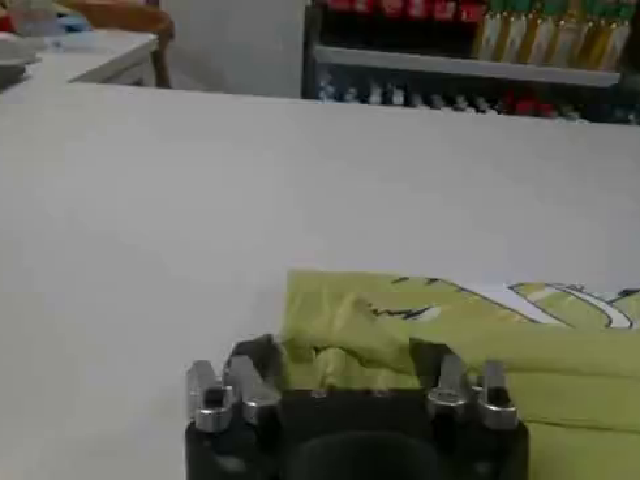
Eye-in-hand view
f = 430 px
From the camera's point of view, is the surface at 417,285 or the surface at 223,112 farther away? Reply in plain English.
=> Of the surface at 223,112 and the surface at 417,285, the one farther from the camera is the surface at 223,112.
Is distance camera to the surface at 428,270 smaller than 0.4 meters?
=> yes
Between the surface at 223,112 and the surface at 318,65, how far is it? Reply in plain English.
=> A straight line from the surface at 318,65 to the surface at 223,112 would be 1.054 meters long.
